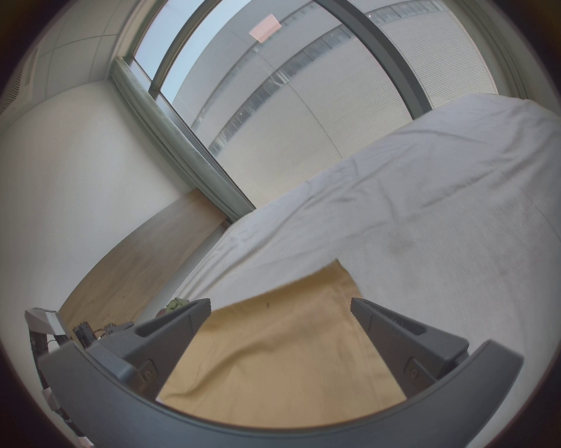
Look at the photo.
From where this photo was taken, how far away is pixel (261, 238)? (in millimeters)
568 millimetres
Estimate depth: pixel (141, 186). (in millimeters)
915 millimetres
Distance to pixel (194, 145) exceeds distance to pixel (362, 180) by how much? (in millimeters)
683 millimetres
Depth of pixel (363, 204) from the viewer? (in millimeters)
307 millimetres
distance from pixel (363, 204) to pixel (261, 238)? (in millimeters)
378 millimetres
